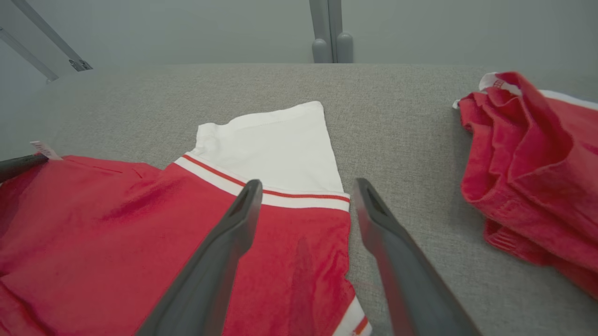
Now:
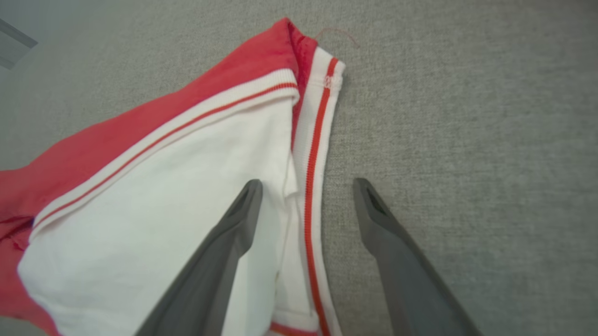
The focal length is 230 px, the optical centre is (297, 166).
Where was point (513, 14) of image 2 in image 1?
[491, 303]
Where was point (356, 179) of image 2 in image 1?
moved
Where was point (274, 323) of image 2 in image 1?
out of view
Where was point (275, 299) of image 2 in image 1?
out of view
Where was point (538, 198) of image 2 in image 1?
out of view
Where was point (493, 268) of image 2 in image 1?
out of view
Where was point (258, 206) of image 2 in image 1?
on the gripper
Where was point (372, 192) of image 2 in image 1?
on the gripper
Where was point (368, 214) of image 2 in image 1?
on the gripper
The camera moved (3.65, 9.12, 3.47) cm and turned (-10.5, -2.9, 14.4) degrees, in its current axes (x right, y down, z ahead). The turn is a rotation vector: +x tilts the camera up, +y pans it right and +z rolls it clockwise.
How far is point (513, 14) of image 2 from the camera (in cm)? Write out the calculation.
Match in image 1: (491, 303)
Lens distortion: too large to triangulate
Depth: about 9.5 cm
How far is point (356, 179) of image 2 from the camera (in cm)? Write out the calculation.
Match in image 1: it moved, so can't triangulate
Depth: about 9.5 cm
